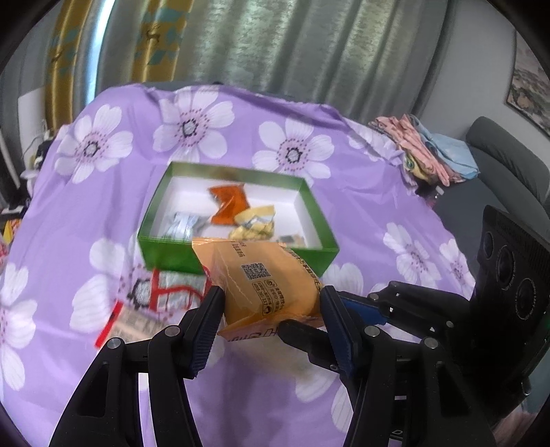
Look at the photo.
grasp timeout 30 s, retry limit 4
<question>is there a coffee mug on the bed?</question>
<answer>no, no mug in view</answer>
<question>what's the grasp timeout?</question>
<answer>30 s</answer>
<question>Is pixel (x=156, y=147) less than 10 inches from the camera?</question>
<answer>No</answer>
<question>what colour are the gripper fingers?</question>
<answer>The gripper fingers are black.</answer>
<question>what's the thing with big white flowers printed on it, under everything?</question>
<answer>a purple floral cloth</answer>
